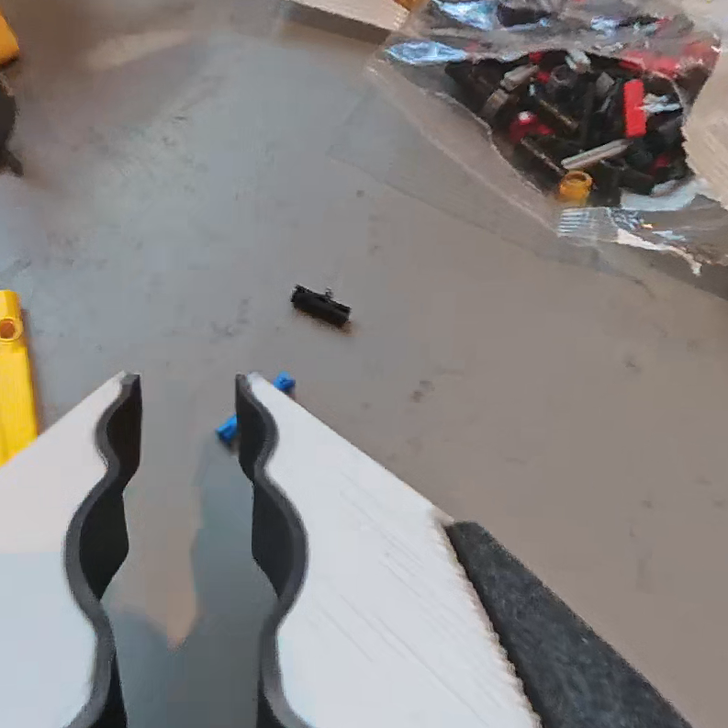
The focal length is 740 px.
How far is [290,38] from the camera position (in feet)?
0.824

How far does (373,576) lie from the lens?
0.291ft

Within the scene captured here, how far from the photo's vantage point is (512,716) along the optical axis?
0.073 meters

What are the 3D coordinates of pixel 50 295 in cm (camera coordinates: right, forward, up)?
(-8.6, 19.2, 1.9)

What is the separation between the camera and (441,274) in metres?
0.220

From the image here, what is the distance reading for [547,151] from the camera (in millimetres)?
239

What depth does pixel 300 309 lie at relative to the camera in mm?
206

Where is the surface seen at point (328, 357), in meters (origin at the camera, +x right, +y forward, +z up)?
(-0.012, 0.201, 0.001)

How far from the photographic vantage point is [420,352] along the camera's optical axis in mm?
207

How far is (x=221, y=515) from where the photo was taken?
0.174 m

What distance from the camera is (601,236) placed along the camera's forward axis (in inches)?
8.75

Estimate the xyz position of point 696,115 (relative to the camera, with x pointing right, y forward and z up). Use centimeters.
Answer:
(7.4, 20.9, 5.7)
